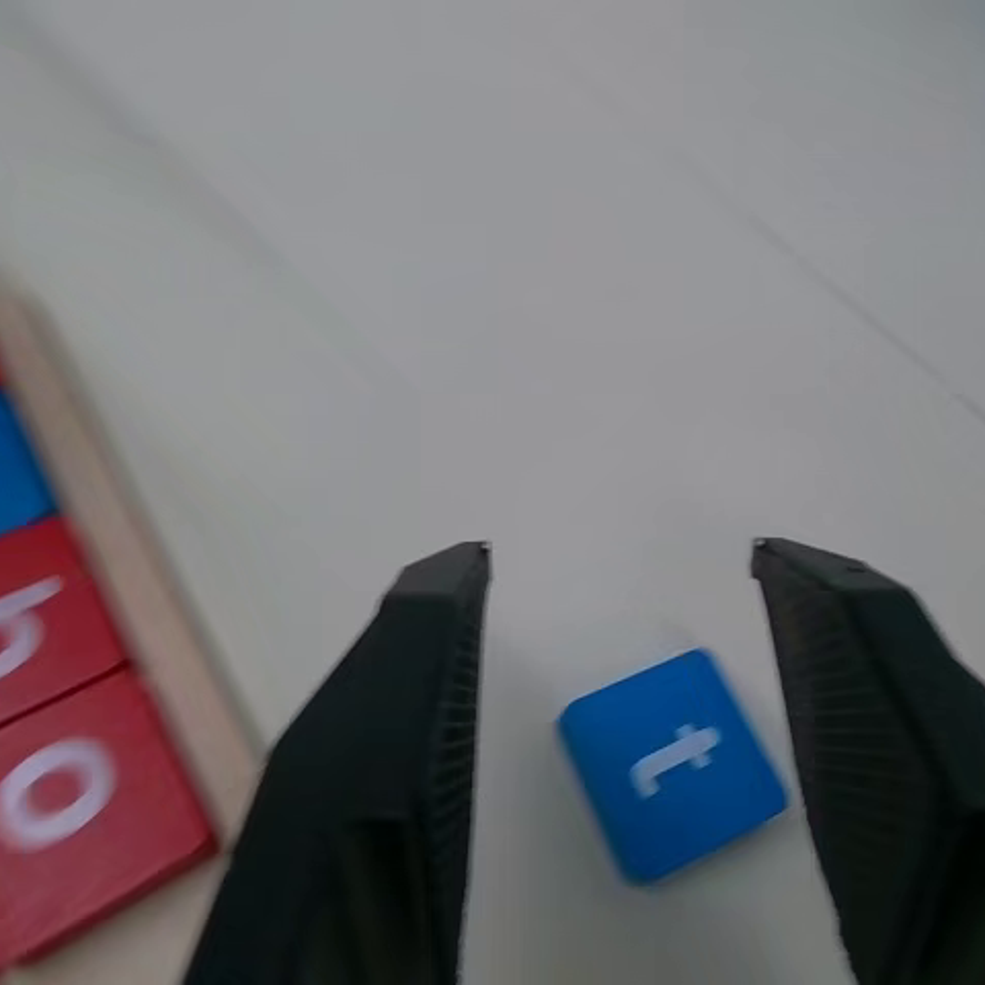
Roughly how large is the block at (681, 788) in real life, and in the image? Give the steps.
Real size ≈ 2.8 cm
Opposite edges: (627, 679), (712, 850)
Size in pixels = √((712 - 627)² + (850 - 679)²) = 191 px
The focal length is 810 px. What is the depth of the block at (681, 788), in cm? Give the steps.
Depth = focal length × real size / size in pixels = 810 × 2.8 / 191 = 11.9 cm
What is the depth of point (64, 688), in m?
0.112
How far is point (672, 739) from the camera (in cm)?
12.5
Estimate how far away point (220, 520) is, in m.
0.148
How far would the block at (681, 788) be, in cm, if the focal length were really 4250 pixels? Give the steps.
Depth = focal length × real size / size in pixels = 4250 × 2.8 / 191 = 62.3 cm
